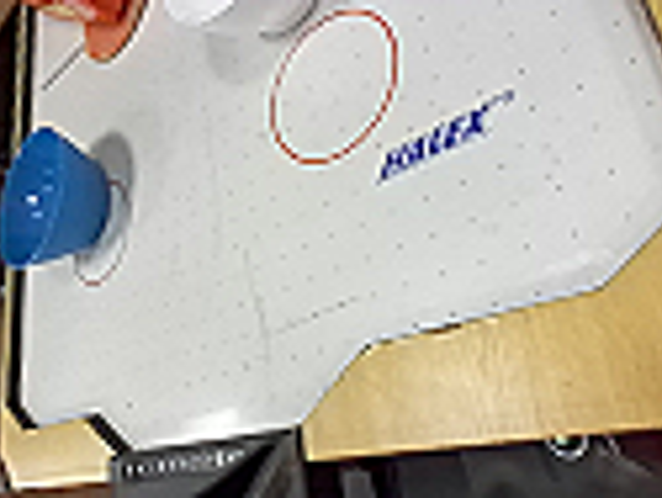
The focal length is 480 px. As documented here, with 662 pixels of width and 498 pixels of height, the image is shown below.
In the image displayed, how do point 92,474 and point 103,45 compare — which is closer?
point 92,474

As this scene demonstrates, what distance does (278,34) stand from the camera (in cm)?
41.3

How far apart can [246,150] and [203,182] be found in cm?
6.0

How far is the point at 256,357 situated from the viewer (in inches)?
14.58

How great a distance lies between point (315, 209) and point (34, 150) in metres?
0.402

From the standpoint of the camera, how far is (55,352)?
0.585m

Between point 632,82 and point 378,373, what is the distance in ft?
0.690

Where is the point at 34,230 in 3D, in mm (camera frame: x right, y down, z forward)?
(-348, -22, 595)

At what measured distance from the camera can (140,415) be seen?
458 mm

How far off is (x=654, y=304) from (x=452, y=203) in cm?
12.0

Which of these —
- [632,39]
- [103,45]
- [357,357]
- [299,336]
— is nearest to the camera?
[632,39]

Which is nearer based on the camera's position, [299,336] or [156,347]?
[299,336]

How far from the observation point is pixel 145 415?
45.3 centimetres

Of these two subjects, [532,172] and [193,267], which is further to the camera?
[193,267]

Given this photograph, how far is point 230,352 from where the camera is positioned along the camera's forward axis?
0.391 meters

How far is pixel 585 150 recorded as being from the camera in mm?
237

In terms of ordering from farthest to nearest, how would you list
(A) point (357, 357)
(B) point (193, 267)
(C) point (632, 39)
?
(B) point (193, 267) > (A) point (357, 357) > (C) point (632, 39)

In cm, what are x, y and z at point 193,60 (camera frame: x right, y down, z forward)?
(-13.8, -19.1, 49.9)

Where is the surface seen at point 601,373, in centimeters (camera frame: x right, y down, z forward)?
(12.3, 5.7, 20.8)

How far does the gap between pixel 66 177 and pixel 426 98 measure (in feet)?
1.248

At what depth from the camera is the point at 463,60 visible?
292 mm

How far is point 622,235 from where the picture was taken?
8.65 inches

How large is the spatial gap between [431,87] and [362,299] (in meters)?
0.145
